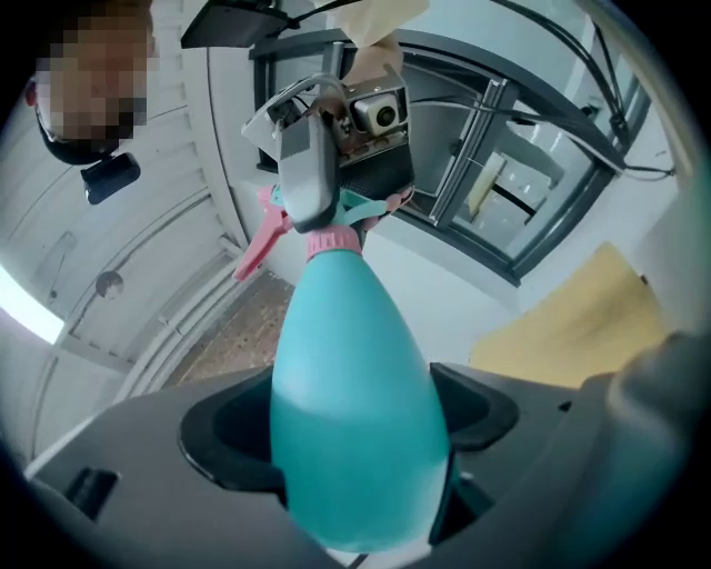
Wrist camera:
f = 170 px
How far do you reckon the point at (200, 279) is from the point at (236, 252)? (Unit: m) Round it. Format: JSON
=> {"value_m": 0.6}
I'd like the distance from the camera to the point at (370, 257). (Unit: m) Round it. Format: JSON
=> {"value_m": 1.0}
If you measured straight from the point at (206, 313) to the point at (223, 238) with a ruler, what would you get? (Unit: m) Round it. Format: JSON
=> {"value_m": 0.9}
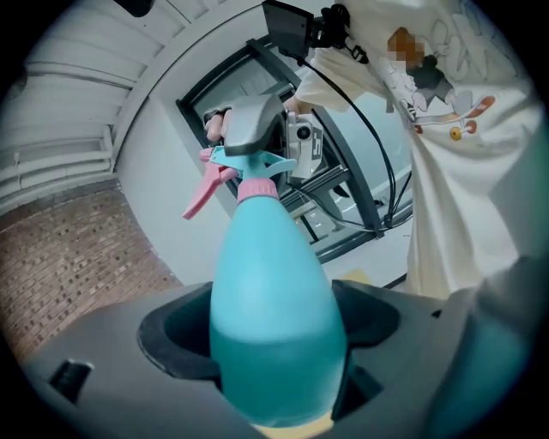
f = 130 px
How far do you reckon the point at (370, 225) is from the point at (174, 198)? (Unit: m) Round it. Format: JSON
=> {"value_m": 1.8}
I'd like the distance from the camera to the point at (305, 164). (Unit: m) Round it. Format: JSON
=> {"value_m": 0.2}
If you measured straight from the point at (345, 261) to the point at (305, 164) with a ruler, what would you get? (Unit: m) Round it. Format: JSON
=> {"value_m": 1.2}
